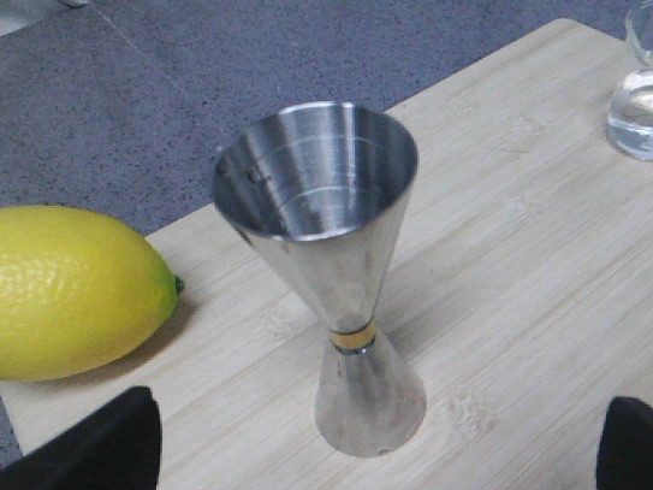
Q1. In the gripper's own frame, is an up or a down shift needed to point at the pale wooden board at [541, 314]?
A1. down

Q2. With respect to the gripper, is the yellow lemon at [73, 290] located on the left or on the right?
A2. left

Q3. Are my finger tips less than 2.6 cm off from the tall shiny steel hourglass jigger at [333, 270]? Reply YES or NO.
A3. NO

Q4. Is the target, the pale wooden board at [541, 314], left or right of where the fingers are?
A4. right

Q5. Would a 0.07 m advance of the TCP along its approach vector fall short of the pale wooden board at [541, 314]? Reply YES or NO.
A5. YES

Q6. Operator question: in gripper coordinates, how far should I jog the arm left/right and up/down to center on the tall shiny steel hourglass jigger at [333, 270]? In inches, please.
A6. 0.4 in left; 0.9 in up

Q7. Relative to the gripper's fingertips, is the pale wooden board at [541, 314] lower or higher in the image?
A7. higher

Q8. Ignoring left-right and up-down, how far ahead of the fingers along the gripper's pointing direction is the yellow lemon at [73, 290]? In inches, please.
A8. 3.6 in

